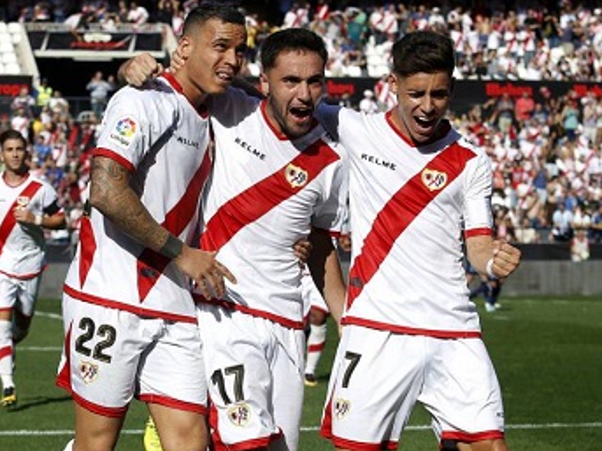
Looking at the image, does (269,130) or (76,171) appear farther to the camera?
(76,171)

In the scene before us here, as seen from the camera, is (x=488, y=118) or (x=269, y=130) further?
(x=488, y=118)

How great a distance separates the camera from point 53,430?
1424 centimetres

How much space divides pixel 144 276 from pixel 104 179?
564 mm

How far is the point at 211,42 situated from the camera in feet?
26.3

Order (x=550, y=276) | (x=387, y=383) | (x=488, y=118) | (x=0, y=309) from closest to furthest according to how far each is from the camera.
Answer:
(x=387, y=383) → (x=0, y=309) → (x=550, y=276) → (x=488, y=118)

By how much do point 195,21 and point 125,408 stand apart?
185cm

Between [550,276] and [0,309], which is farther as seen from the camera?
[550,276]

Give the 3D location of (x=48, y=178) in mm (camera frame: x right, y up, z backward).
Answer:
(-5827, 1093, -40232)

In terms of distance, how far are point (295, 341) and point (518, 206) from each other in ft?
114

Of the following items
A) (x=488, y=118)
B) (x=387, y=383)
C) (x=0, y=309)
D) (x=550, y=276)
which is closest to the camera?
(x=387, y=383)

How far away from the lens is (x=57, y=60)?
5074 cm

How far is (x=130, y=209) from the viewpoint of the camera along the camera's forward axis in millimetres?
7698

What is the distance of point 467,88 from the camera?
156 feet

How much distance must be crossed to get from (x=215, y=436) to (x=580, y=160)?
125 feet

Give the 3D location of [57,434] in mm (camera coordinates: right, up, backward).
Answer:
(-1955, -1675, -13980)

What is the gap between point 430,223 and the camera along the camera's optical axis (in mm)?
8090

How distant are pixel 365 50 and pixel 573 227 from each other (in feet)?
36.5

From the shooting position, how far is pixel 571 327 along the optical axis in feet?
88.9

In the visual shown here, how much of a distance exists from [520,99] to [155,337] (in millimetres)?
40480

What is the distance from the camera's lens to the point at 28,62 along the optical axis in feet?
156

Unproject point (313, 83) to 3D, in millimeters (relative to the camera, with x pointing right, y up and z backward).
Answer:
(57, 661, -8088)

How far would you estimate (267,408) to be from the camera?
8058 mm
